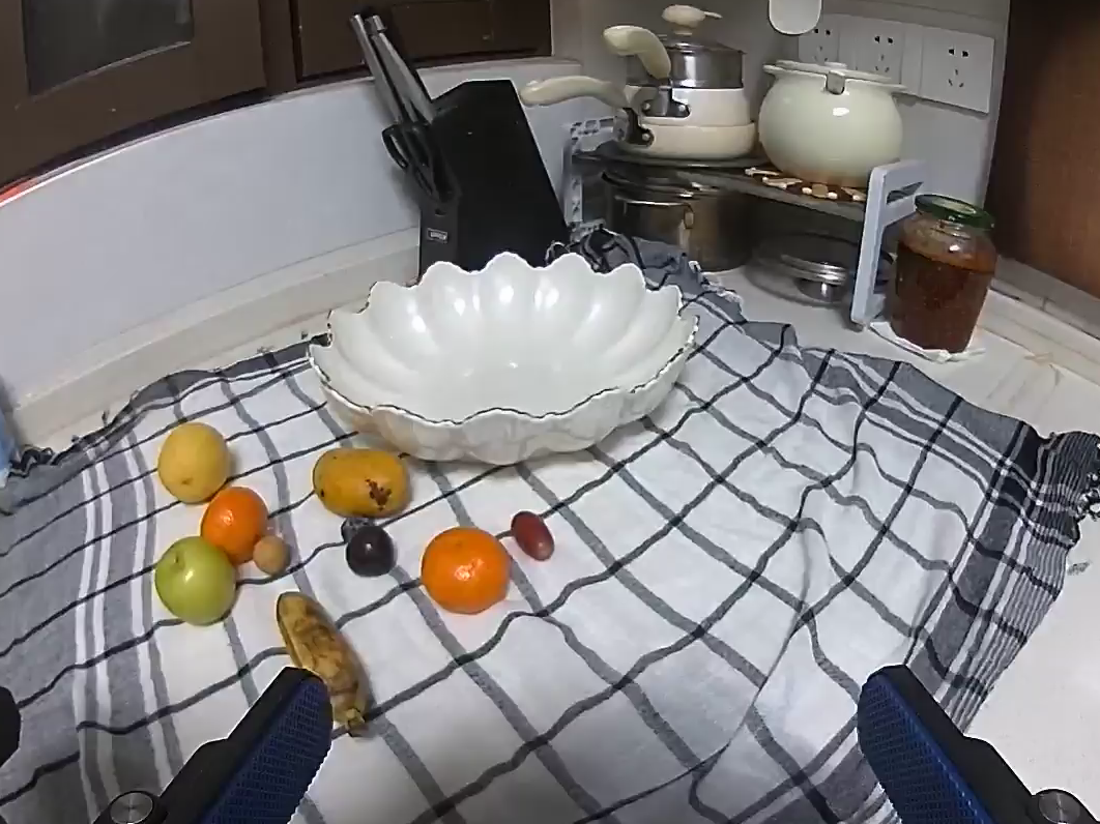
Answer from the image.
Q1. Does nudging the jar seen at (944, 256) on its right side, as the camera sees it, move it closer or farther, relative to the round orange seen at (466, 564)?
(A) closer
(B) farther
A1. (A)

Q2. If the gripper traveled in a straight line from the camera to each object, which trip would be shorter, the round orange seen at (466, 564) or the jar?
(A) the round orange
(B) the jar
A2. (A)

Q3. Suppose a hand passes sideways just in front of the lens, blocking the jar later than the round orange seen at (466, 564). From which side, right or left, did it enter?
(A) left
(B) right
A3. (A)

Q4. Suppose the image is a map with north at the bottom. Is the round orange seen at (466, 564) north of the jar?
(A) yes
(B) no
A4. (A)

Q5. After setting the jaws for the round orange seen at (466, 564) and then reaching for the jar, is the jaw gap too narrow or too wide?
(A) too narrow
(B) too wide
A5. (A)

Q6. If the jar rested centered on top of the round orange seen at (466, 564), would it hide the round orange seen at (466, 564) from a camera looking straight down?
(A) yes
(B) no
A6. (A)

